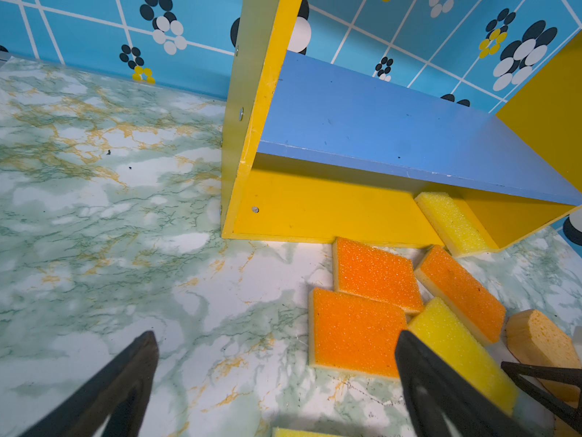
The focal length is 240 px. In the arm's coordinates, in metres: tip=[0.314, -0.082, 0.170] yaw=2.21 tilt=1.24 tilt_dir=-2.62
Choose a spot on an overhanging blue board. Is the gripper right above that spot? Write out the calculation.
Overhanging blue board: at (343, 119)
Spot straight below the gripper: (213, 400)
Gap right in the image ≈ 0.086 m
Gap up in the image ≈ 0.221 m
Image right, in the arm's axes = (cos(yaw), sin(yaw)) = (cos(2.21), sin(2.21)) = (-0.597, 0.803)
Image up, in the arm's axes = (-sin(yaw), cos(yaw)) = (-0.803, -0.597)
Move = gap right × image right + gap up × image up = 0.086 × (-0.597, 0.803) + 0.221 × (-0.803, -0.597) = (-0.229, -0.063) m
Target = tip + move = (0.314, -0.082) + (-0.229, -0.063) = (0.085, -0.145) m
Length of the move = √((-0.229)² + (-0.063)²) = 0.238 m
Lined up (within 0.02 m)? 0.238 ≥ 0.02, so no
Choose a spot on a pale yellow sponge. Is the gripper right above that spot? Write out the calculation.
Pale yellow sponge: at (435, 325)
Spot straight below the gripper: (213, 400)
Gap right in the image ≈ 0.253 m
Gap up in the image ≈ 0.074 m
Image right, in the arm's axes = (cos(yaw), sin(yaw)) = (cos(2.21), sin(2.21)) = (-0.597, 0.803)
Image up, in the arm's axes = (-sin(yaw), cos(yaw)) = (-0.803, -0.597)
Move = gap right × image right + gap up × image up = 0.253 × (-0.597, 0.803) + 0.074 × (-0.803, -0.597) = (-0.210, 0.159) m
Target = tip + move = (0.314, -0.082) + (-0.210, 0.159) = (0.104, 0.077) m
Length of the move = √((-0.210)² + 0.159²) = 0.263 m
Lined up (within 0.02 m)? 0.263 ≥ 0.02, so no
